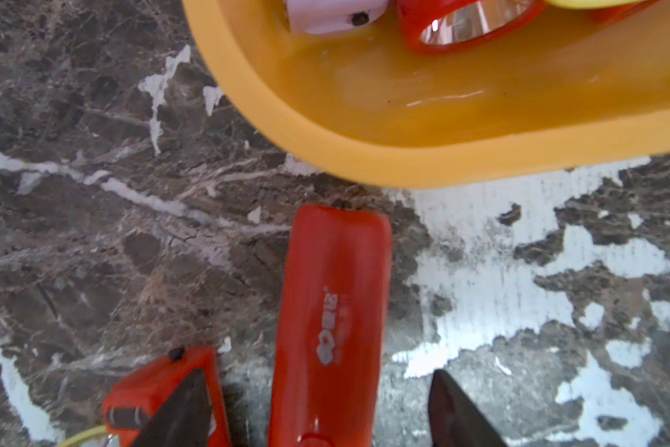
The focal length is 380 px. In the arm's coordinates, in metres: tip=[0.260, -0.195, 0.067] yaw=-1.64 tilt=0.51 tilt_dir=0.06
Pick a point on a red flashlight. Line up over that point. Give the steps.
Red flashlight: at (332, 307)
Spot straight below the gripper: (322, 355)
Error right in the picture ~ 0.003 m
Error up in the picture ~ 0.013 m
Picture right, in the arm's axes = (cos(yaw), sin(yaw)) = (cos(-1.64), sin(-1.64)) = (-0.069, -0.998)
Picture up, in the arm's axes = (-sin(yaw), cos(yaw)) = (0.998, -0.069)
Move = error right * picture right + error up * picture up = 0.003 * (-0.069, -0.998) + 0.013 * (0.998, -0.069) = (0.013, -0.004) m
New position = tip + move = (0.260, -0.195) + (0.013, -0.004) = (0.273, -0.199) m
Length of the move = sqrt(0.013**2 + (-0.004)**2) = 0.014 m
Lined up before moving (within 0.02 m)? 0.014 < 0.02, so yes
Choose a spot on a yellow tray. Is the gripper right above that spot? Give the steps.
Yellow tray: at (373, 164)
Spot straight below the gripper: (322, 355)
Error right in the picture ~ 0.014 m
Error up in the picture ~ 0.051 m
Picture right, in the arm's axes = (cos(yaw), sin(yaw)) = (cos(-1.64), sin(-1.64)) = (-0.069, -0.998)
Picture up, in the arm's axes = (-sin(yaw), cos(yaw)) = (0.998, -0.069)
Move = error right * picture right + error up * picture up = 0.014 * (-0.069, -0.998) + 0.051 * (0.998, -0.069) = (0.050, -0.017) m
New position = tip + move = (0.260, -0.195) + (0.050, -0.017) = (0.310, -0.212) m
Length of the move = sqrt(0.050**2 + (-0.017)**2) = 0.053 m
Lined up (within 0.02 m)? 0.053 >= 0.02, so no
